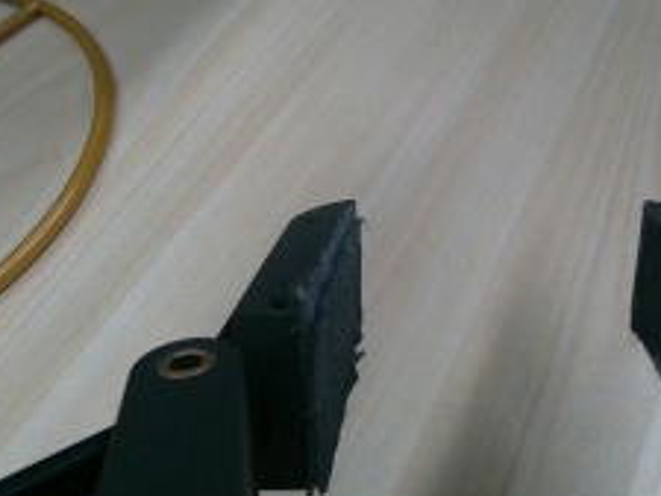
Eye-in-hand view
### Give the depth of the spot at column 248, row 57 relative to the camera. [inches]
The depth is 8.6 in.

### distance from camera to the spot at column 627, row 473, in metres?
Around 0.135 m.

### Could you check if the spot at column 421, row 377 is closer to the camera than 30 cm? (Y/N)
Y

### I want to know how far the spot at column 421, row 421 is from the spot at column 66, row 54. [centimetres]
17.0 cm

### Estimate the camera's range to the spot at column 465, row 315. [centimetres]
I'd say 16.0 cm.

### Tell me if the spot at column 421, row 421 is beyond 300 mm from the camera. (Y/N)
N

